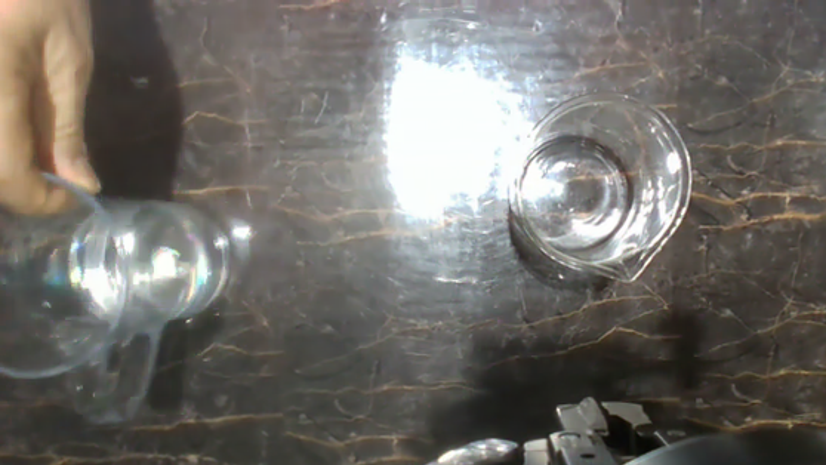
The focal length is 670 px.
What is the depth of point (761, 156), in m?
0.428
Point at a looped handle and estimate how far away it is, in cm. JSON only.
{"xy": [107, 384], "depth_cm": 43.3}
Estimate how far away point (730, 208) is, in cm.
42.9
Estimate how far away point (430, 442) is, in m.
0.438
